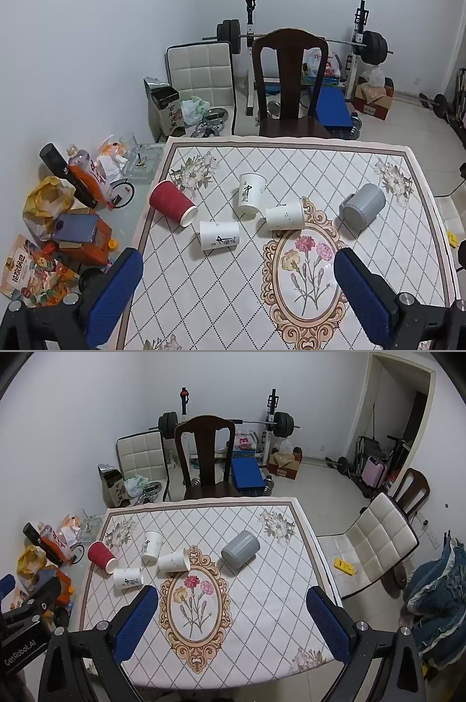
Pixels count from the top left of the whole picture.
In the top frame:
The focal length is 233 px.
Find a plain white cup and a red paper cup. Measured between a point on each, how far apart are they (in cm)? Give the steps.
Plain white cup: at (285, 215), depth ≈ 50.4 cm
Red paper cup: at (172, 203), depth ≈ 53.6 cm
Offset in the image plane ≈ 26.2 cm
Depth offset = 53.6 - 50.4 = 3.2 cm
Distance = √(offset in the image plane² + depth offset²) = √(26.2² + 3.2²) = 26.4 cm
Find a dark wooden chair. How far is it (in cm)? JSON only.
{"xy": [291, 76], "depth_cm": 114.7}
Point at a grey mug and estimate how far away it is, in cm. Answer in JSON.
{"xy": [363, 207], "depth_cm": 48.0}
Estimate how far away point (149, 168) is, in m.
0.70
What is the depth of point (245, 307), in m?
0.43
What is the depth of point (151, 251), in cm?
52.7
